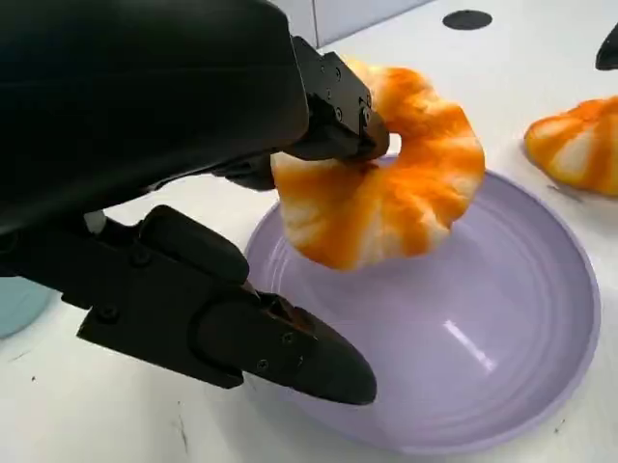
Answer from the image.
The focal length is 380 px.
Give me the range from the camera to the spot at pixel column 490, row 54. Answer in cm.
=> about 41.6 centimetres
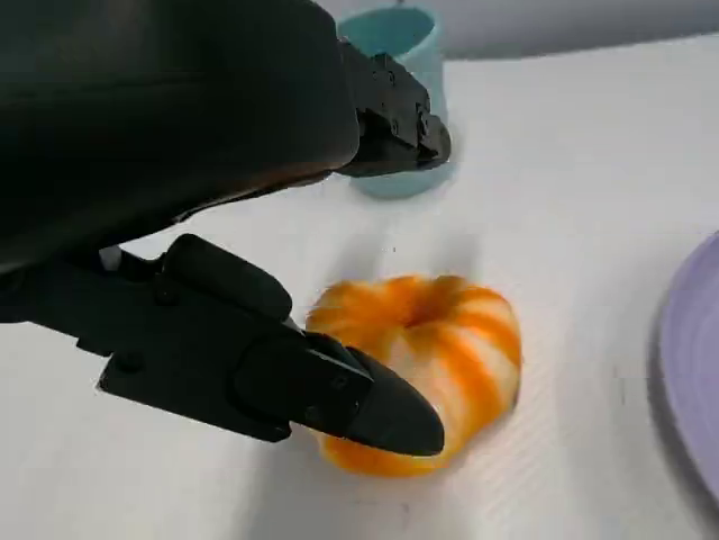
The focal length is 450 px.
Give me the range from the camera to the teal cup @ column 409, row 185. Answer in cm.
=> about 31.3 centimetres
